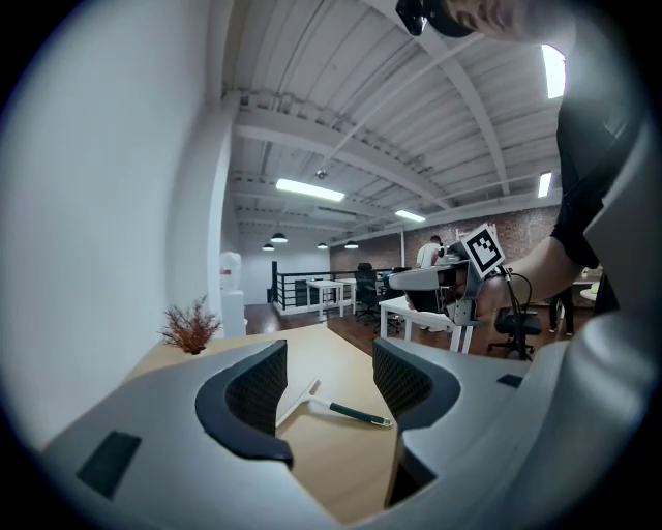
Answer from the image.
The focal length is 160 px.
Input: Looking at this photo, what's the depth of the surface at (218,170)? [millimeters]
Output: Approx. 1009 millimeters
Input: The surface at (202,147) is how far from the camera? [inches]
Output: Approx. 33.7 inches
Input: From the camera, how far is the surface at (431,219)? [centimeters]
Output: Approx. 457.3 centimeters
